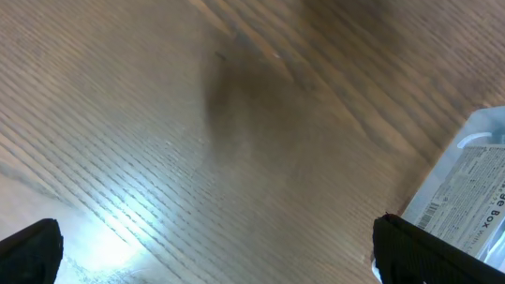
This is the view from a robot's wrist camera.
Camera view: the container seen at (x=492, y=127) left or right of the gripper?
right
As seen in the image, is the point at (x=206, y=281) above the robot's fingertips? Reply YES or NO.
NO
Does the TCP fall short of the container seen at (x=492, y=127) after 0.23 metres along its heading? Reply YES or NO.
NO
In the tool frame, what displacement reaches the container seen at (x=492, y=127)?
right 0.195 metres, down 0.027 metres, forward 0.126 metres
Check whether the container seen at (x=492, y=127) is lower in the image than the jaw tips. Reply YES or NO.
NO
